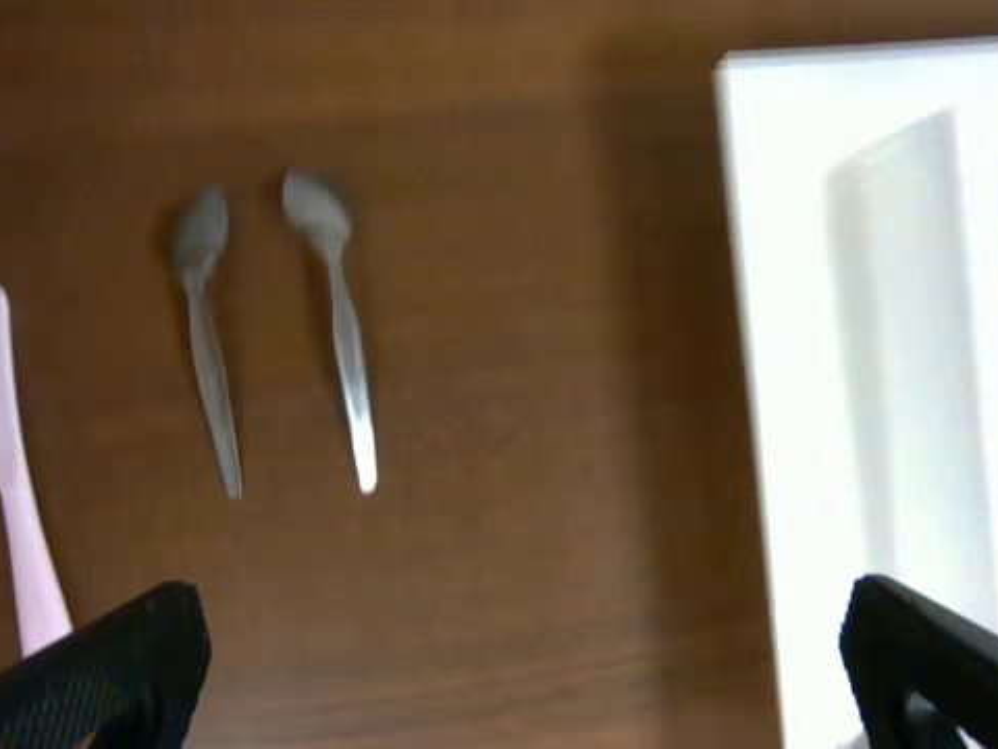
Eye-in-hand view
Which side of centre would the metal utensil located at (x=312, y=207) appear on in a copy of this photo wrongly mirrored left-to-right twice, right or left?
left
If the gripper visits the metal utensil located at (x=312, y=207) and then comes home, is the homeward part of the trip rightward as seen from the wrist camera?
yes
